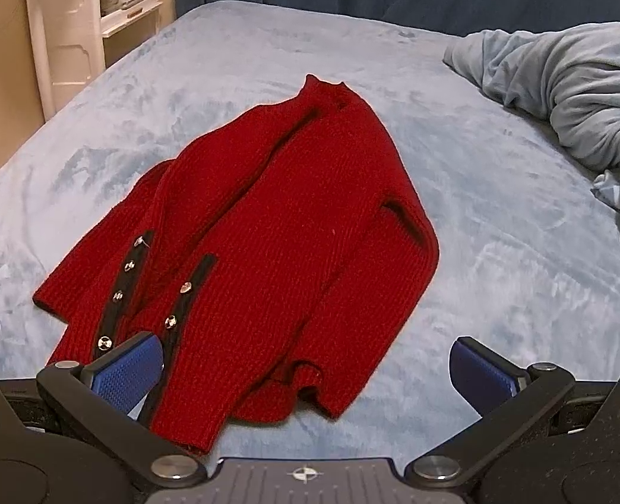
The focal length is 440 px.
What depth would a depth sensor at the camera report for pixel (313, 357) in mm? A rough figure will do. Close to 351 millimetres.
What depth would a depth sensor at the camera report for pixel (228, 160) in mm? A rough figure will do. Close to 550 millimetres.
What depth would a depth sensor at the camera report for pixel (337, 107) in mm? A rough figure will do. Close to 745 millimetres.
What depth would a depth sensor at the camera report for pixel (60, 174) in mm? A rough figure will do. Close to 554 millimetres.
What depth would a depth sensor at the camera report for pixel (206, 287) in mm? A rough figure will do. Close to 384 millimetres.
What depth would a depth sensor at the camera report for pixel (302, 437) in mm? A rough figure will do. Close to 343 millimetres.
